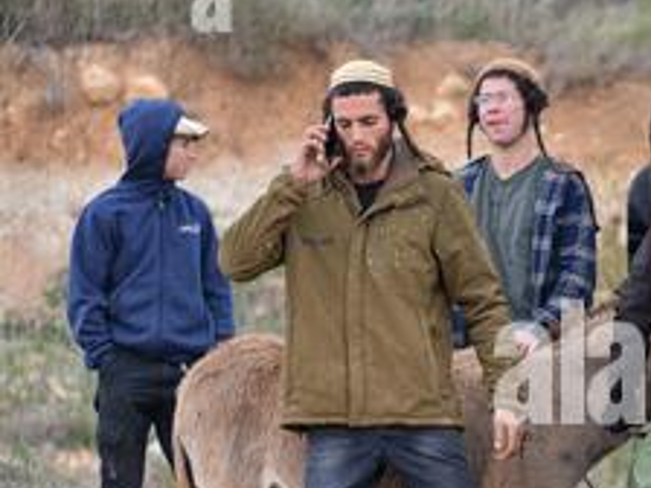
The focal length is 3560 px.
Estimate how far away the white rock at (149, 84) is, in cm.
2912.5
